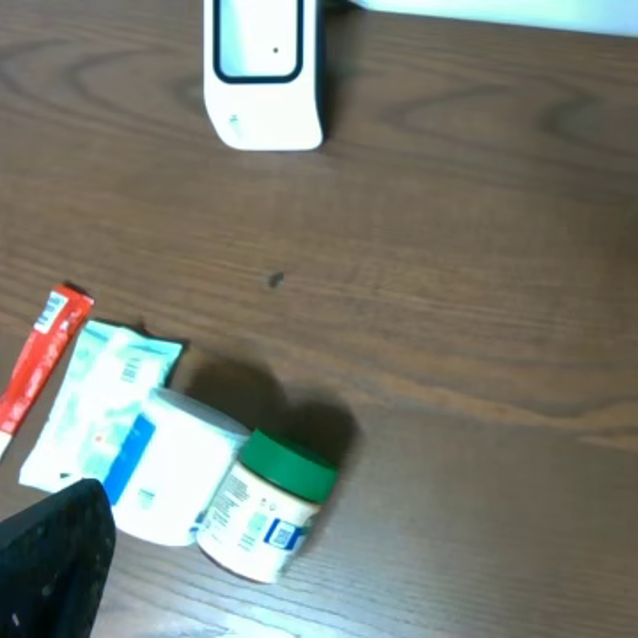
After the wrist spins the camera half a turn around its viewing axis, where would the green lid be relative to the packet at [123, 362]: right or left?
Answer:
left
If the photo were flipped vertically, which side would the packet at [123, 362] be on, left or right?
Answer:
left
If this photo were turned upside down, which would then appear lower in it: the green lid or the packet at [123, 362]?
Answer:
the packet
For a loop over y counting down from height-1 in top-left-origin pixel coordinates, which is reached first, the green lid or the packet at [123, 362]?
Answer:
the green lid
